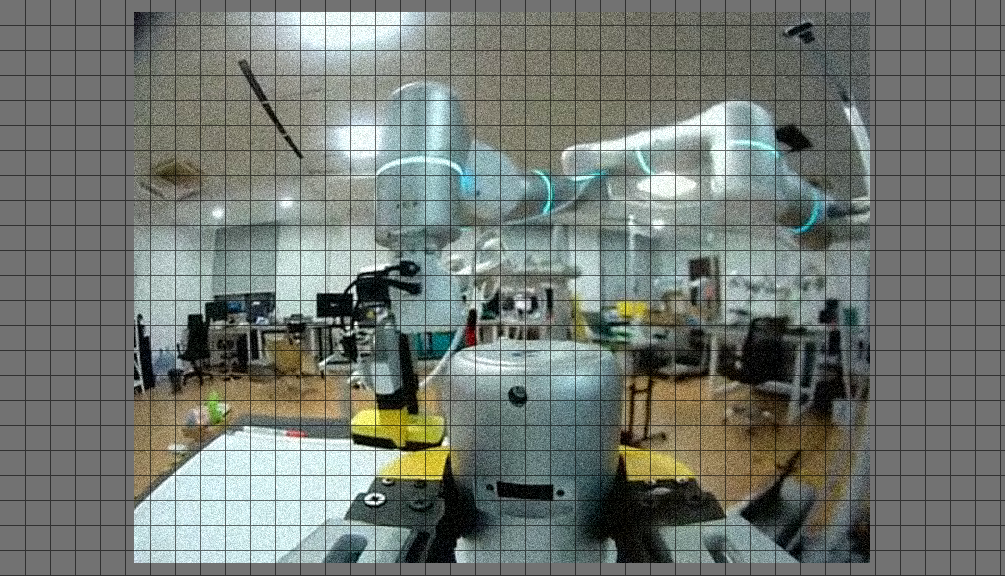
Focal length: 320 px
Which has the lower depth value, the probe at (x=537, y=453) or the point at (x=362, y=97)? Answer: The probe at (x=537, y=453), it seems.
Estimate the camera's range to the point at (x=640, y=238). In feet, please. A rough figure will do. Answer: It's roughly 15 feet from the lens.
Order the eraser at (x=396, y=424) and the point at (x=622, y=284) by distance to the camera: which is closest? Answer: Should be the eraser at (x=396, y=424).
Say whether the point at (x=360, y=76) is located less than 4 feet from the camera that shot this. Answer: nope
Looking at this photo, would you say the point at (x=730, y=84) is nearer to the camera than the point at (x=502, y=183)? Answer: nope
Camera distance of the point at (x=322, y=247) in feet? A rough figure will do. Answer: About 15 feet from the camera.
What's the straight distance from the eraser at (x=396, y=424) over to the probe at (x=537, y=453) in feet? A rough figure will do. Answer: Approximately 1 foot.
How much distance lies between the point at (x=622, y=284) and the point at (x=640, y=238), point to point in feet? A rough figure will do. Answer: Roughly 3 feet.
